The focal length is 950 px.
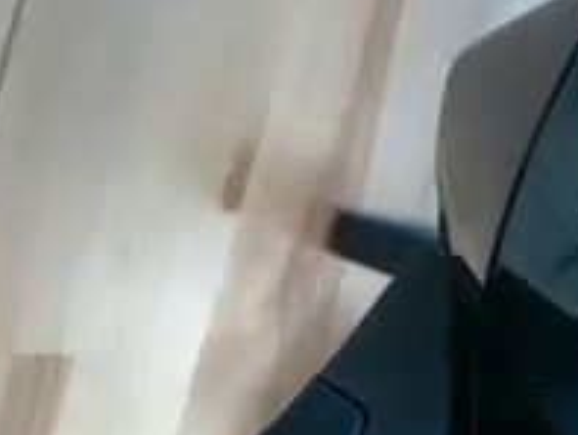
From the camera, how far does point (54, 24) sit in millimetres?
226

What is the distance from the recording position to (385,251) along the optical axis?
0.341 meters

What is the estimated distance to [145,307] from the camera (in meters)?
0.271

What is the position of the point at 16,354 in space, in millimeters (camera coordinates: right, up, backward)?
(-66, -33, -245)

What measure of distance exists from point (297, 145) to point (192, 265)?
0.164 feet

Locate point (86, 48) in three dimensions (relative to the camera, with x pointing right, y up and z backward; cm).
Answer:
(-4.8, 4.1, -23.4)

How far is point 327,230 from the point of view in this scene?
1.042ft

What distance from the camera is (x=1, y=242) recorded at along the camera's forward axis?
0.764ft

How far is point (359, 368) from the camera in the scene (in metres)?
0.078

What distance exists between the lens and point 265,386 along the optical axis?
0.317m

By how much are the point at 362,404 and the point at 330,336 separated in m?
0.265

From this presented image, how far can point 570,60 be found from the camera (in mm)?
92

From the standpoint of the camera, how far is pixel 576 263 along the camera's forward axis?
0.128 m

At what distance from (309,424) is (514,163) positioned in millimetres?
38

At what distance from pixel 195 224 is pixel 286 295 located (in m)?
0.050

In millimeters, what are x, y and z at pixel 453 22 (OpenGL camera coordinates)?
(59, 70, -337)

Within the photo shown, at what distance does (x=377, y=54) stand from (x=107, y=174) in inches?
4.20

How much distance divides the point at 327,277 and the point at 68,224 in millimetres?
106
